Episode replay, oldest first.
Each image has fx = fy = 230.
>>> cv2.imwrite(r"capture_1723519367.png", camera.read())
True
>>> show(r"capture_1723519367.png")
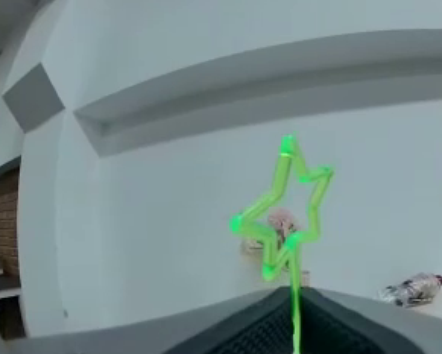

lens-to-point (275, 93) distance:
72.1 cm
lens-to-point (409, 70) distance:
53.7 cm
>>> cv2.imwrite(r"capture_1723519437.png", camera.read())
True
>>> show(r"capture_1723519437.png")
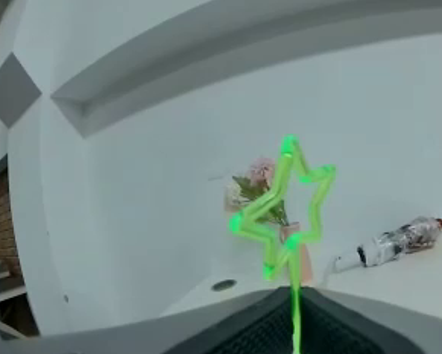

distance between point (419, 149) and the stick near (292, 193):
37.1 cm
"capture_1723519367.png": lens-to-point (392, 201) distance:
51.3 cm
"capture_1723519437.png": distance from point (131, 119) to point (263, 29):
55.7 cm
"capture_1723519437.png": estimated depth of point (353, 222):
52.2 cm
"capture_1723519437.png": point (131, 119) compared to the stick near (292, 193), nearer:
the stick near (292, 193)
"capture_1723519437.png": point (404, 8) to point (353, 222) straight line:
68.6 cm
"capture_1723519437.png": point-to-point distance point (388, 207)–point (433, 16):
62.7 cm
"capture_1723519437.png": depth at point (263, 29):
64.8 cm
